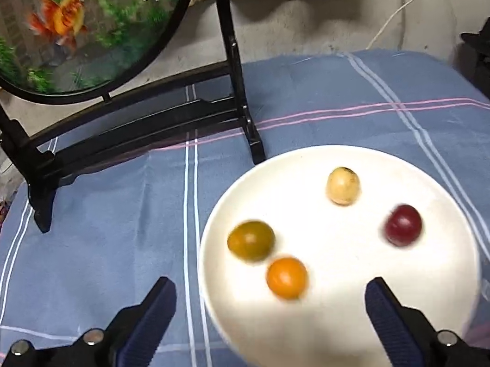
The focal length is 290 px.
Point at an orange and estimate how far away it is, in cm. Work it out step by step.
Location: (286, 274)
Edge pixels: (286, 257), (286, 299)
Size in the image = 299 - 257 = 42 px
Actual size ~ 3.5 cm
Distance from the camera = focal length * actual size / size in the image = 290 * 3.5 / 42 = 24.2 cm
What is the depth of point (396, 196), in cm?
28.7
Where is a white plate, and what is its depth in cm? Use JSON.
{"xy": [317, 343], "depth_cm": 21.0}
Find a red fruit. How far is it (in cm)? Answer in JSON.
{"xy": [402, 230], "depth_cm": 23.8}
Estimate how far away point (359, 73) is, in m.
0.441
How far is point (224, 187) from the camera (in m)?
0.338
